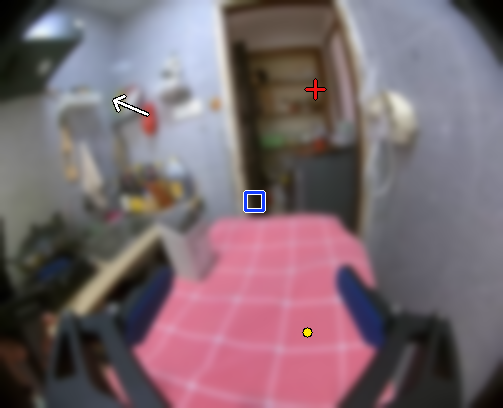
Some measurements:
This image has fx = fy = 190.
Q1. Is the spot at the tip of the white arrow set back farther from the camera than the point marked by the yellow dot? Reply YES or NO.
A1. YES

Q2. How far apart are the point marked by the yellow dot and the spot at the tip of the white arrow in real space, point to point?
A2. around 151.0 centimeters

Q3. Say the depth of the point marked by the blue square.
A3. around 187.2 centimeters

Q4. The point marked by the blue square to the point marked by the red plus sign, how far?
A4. around 150.0 centimeters

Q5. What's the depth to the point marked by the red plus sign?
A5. around 185.4 centimeters

